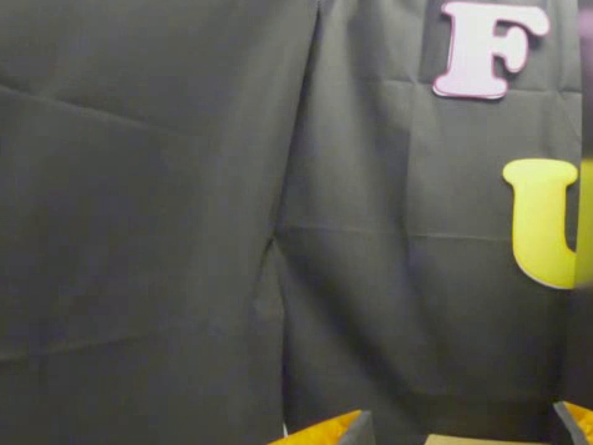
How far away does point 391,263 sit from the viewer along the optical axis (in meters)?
0.828

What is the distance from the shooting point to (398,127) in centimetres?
86.0

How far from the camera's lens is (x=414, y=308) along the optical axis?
0.809 m

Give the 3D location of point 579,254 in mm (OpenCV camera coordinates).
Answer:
(438, 64, 507)

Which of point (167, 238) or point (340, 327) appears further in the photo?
point (340, 327)

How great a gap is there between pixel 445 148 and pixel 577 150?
11.75 inches

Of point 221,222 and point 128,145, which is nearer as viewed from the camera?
point 128,145

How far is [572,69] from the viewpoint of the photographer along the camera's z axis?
2.315 feet

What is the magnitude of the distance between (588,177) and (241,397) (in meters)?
0.813

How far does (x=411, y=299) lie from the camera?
812 millimetres

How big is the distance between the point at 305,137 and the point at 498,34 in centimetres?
57.0

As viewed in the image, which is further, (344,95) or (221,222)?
(344,95)

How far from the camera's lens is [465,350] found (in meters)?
0.765

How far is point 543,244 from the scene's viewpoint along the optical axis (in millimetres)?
685

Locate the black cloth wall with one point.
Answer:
(106, 193)

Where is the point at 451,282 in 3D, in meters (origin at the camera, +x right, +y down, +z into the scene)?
(0.318, 0.145, 0.776)

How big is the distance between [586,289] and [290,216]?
0.640 meters

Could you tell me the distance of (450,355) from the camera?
2.556ft
